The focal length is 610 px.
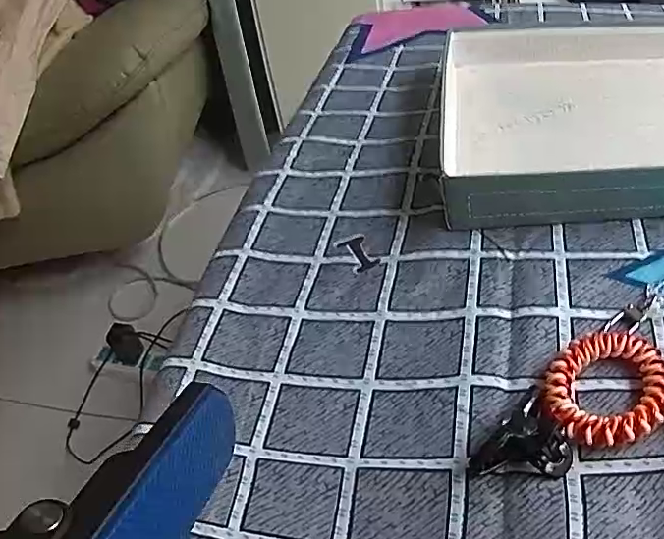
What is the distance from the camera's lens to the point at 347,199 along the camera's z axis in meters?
0.363

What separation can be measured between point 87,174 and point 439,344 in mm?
914

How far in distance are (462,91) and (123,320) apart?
92.8 cm

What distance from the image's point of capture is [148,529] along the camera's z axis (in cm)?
8.8

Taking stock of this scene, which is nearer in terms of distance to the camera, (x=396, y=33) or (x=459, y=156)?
(x=459, y=156)

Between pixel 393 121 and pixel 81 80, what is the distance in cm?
71.9

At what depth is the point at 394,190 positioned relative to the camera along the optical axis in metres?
0.359

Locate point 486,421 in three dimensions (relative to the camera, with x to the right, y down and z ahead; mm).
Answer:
(59, 61, 228)

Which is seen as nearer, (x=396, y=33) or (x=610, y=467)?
(x=610, y=467)

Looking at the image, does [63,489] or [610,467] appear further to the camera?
[63,489]

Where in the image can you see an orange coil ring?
[607,386]

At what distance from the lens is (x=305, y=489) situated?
230 mm

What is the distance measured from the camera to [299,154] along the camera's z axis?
0.406 meters

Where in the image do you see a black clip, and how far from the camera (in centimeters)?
(517,450), 20.7 centimeters

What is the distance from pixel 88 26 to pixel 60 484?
0.788 metres

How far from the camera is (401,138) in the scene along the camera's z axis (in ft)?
1.314

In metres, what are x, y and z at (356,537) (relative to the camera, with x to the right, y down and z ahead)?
(0.004, 0.099, 0.210)

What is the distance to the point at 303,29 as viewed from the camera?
1.153 meters

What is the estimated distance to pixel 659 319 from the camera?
9.51 inches
